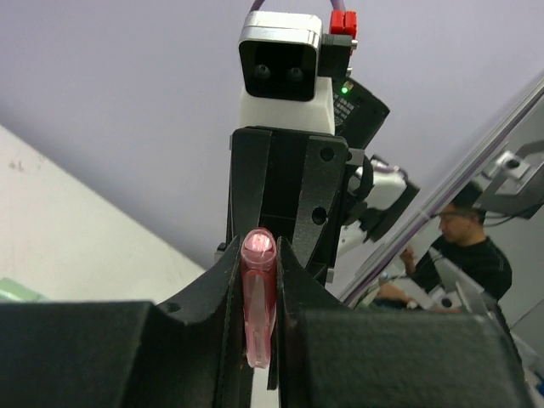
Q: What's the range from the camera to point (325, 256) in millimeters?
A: That's 199 millimetres.
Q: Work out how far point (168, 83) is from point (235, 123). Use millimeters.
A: Best guess: 166 millimetres.
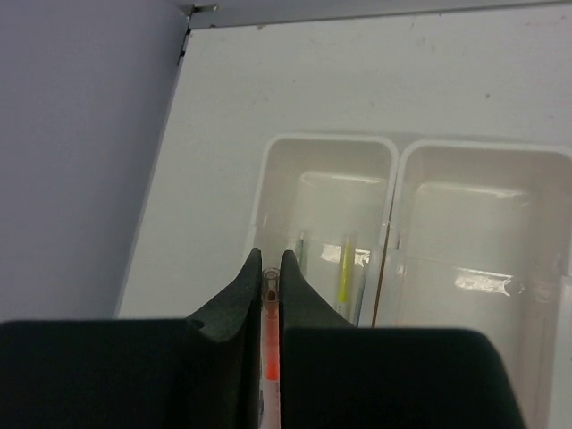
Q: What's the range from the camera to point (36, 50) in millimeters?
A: That's 293 millimetres.
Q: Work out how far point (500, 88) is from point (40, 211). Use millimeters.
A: Best guess: 406 millimetres.
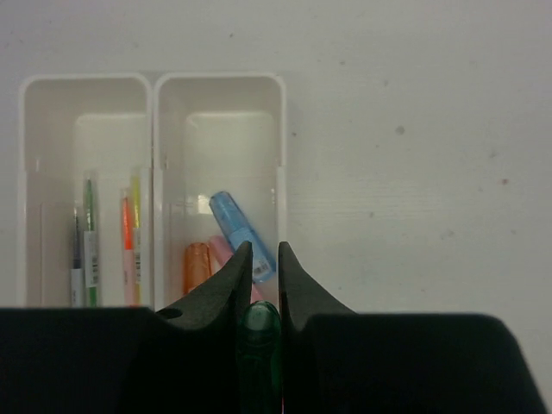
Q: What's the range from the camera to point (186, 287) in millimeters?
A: That's 284 millimetres.
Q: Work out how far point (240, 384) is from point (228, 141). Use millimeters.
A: Best guess: 237 millimetres.
